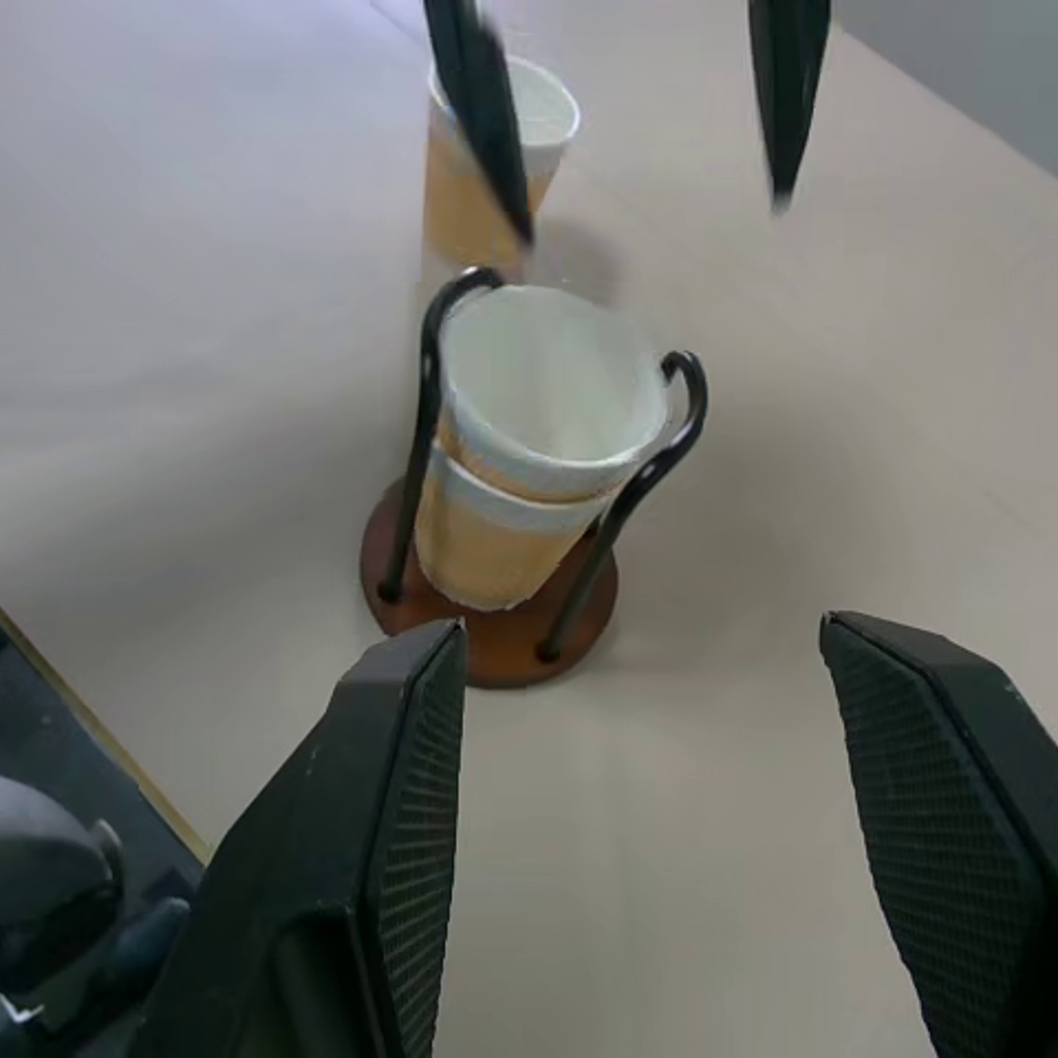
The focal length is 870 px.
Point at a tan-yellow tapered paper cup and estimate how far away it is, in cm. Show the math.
Position in the image: (490, 545)
Endpoints: (418, 516), (560, 558)
Size in the image = √((560 − 418)² + (558 − 516)²) = 148 px
Real size ≈ 5.2 cm
Distance from the camera = focal length × real size / size in the image = 870 × 5.2 / 148 = 30.6 cm
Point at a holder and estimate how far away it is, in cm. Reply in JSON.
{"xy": [525, 644], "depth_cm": 33.8}
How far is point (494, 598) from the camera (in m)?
0.328
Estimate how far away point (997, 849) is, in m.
0.065
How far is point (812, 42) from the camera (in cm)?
19.8
